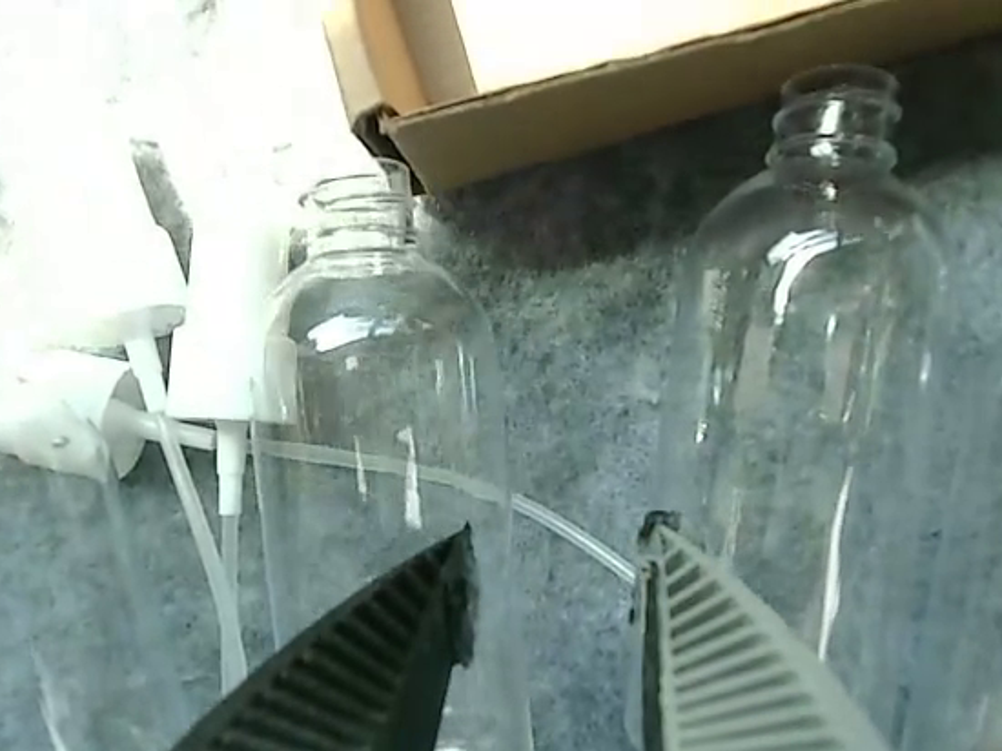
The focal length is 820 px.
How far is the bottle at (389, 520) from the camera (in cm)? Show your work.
Actual size ≈ 5.0 cm
Edge pixels: (264, 532), (509, 510)
Apparent size = √((509 − 264)² + (532 − 510)²) = 246 px
Distance = focal length × actual size ÷ apparent size = 820 × 5.0 ÷ 246 = 16.7 cm
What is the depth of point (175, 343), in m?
0.151
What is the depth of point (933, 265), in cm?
15.1
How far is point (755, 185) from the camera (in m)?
0.136
